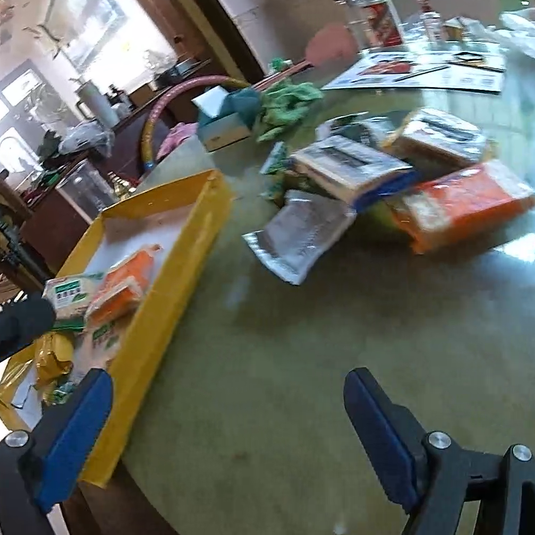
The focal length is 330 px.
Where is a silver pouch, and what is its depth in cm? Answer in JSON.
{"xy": [299, 238], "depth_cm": 25.2}
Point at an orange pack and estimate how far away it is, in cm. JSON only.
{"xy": [469, 201], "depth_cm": 17.5}
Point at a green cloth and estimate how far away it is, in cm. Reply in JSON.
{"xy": [289, 100], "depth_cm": 43.3}
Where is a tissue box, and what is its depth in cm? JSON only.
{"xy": [225, 119], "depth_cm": 45.9}
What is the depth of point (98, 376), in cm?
10.2
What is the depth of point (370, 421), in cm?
8.6
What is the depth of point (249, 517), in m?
0.170
